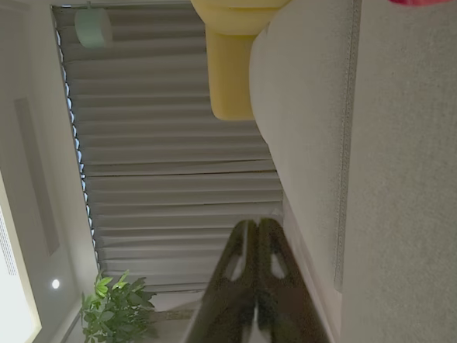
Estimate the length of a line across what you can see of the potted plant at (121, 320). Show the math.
Physical span ≈ 60.0 cm
Edges: (82, 323), (152, 319)
Apparent span = √((152 - 82)² + (323 - 319)²) = 70 px
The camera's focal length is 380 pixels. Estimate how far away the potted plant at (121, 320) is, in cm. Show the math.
Distance = focal length · physical span / apparent span = 380 · 60.0 / 70 = 325.7 cm
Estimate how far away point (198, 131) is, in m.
3.673
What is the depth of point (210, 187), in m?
3.879
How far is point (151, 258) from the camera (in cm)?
414.9
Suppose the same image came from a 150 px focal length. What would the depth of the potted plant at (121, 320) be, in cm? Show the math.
Distance = focal length · physical span / apparent span = 150 · 60.0 / 70 = 128.6 cm
